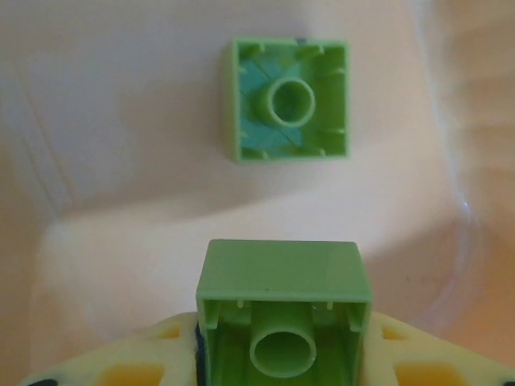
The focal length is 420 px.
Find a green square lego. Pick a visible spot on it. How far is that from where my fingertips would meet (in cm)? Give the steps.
Where the fingertips would meet: at (278, 339), depth ≈ 9.3 cm
Green square lego: at (308, 333), depth ≈ 7.8 cm
Forward = object depth - fingertip depth = 7.8 - 9.3 = -1.5 cm
Right of the fingertips ≈ 0.5 cm
Down from the fingertips ≈ -0.7 cm
Total distance = sqrt(forward^2 + right^2 + down^2) = sqrt((-1.5)^2 + 0.5^2 + (-0.7)^2) = 1.7 cm
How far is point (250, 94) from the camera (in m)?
0.12
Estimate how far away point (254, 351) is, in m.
0.08
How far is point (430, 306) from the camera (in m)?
0.15
